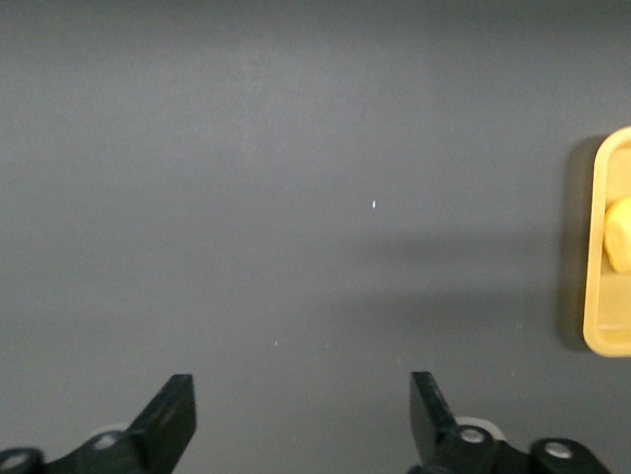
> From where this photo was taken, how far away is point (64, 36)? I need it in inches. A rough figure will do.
20
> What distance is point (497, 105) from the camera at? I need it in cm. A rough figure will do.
47
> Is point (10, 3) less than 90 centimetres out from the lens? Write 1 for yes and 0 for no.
1
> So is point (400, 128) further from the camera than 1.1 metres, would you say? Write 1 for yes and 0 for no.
0
